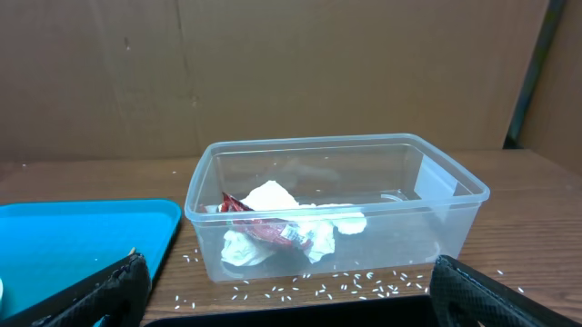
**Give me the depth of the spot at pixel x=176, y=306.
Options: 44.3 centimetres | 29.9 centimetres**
29.9 centimetres

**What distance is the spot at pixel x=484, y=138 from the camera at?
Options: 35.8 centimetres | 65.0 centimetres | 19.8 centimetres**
65.0 centimetres

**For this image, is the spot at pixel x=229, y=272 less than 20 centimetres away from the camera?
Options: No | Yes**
No

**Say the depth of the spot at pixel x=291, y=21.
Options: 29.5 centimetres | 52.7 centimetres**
52.7 centimetres

